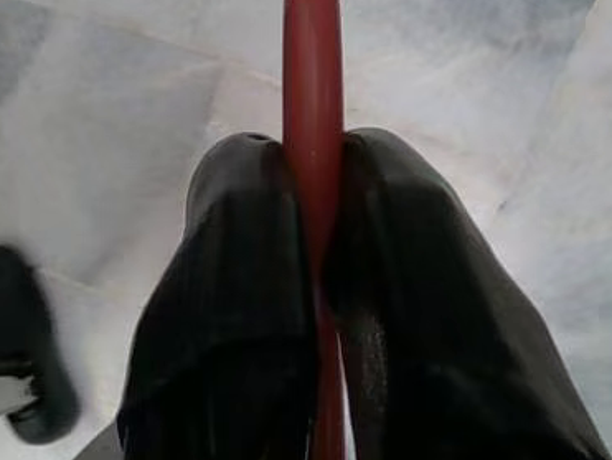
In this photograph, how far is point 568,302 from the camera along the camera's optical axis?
62.4 centimetres

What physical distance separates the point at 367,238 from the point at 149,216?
0.58 m

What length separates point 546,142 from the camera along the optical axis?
1.997ft

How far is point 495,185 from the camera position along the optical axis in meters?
0.61

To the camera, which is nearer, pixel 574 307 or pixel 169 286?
pixel 169 286

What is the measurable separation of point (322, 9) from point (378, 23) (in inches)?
21.25

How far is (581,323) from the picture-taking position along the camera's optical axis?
0.63 m

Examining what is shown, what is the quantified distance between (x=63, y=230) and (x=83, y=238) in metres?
0.02

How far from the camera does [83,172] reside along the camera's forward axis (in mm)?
631

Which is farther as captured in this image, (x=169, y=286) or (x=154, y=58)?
(x=154, y=58)

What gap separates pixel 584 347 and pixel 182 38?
455mm

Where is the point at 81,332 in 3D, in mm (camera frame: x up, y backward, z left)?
(-101, -650, 220)

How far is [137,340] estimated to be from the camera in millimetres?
67

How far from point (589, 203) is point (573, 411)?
23.34 inches

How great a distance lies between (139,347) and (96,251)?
0.60 m

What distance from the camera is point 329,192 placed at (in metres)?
0.08

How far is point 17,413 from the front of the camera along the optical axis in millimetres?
606

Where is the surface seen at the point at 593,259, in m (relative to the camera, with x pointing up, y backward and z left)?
(-0.024, -0.619, -0.249)

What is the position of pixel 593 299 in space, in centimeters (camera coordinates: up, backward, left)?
(-5.9, -62.3, -24.9)

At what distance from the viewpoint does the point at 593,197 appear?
61.5 centimetres
